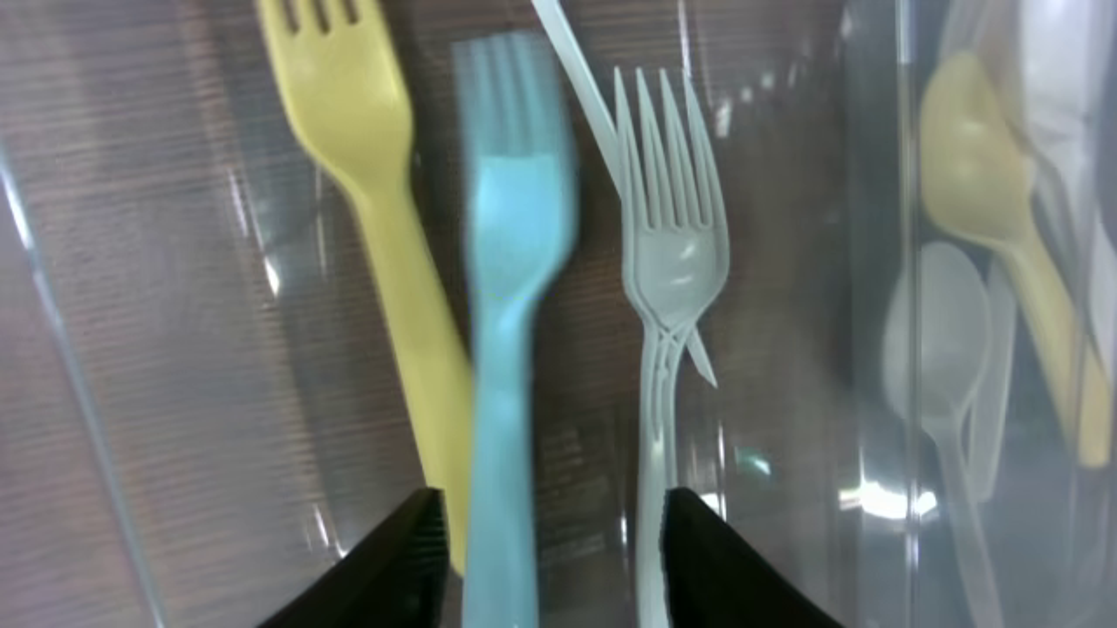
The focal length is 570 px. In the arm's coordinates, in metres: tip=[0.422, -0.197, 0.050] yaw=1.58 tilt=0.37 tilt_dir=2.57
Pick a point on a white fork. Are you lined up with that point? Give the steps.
White fork: at (676, 234)
Going straight down, the gripper lands at: (516, 421)
Error right in the image: about 0.044 m
Error up in the image: about 0.047 m
Image right, in the arm's axes = (cos(yaw), sin(yaw)) = (cos(1.58), sin(1.58)) = (-0.009, 1.000)
Image up, in the arm's axes = (-sin(yaw), cos(yaw)) = (-1.000, -0.009)
Move = error right * image right + error up * image up = 0.044 * (-0.009, 1.000) + 0.047 * (-1.000, -0.009) = (-0.047, 0.044) m
Goal = tip + move = (0.422, -0.197) + (-0.047, 0.044) = (0.375, -0.153) m
Distance to move = sqrt((-0.047)^2 + 0.044^2) = 0.064 m
Lined up (within 0.02 m)? 0.064 >= 0.02, so no
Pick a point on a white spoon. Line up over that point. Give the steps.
White spoon: at (952, 288)
Going straight down, the gripper lands at: (516, 421)
Error right in the image: about 0.137 m
Error up in the image: about 0.032 m
Image right, in the arm's axes = (cos(yaw), sin(yaw)) = (cos(1.58), sin(1.58)) = (-0.009, 1.000)
Image up, in the arm's axes = (-sin(yaw), cos(yaw)) = (-1.000, -0.009)
Move = error right * image right + error up * image up = 0.137 * (-0.009, 1.000) + 0.032 * (-1.000, -0.009) = (-0.033, 0.137) m
Goal = tip + move = (0.422, -0.197) + (-0.033, 0.137) = (0.389, -0.060) m
Distance to move = sqrt((-0.033)^2 + 0.137^2) = 0.141 m
Lined up before the move (within 0.02 m)? 0.141 >= 0.02, so no
